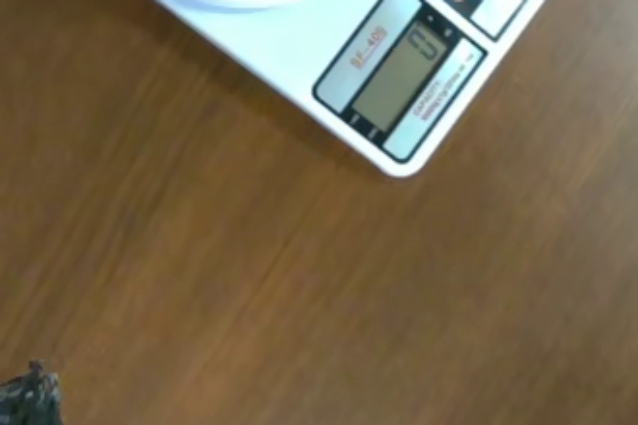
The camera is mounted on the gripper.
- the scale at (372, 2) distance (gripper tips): 22.8 cm.
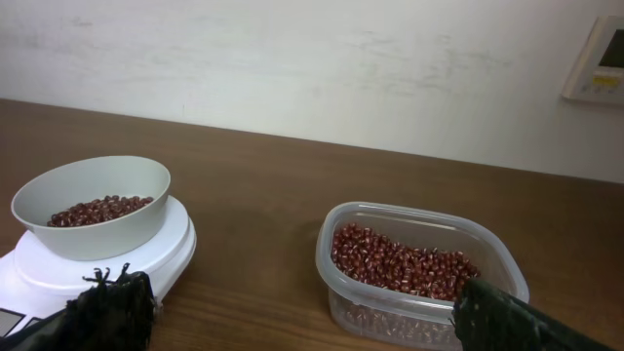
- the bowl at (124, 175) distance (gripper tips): 31.1 cm.
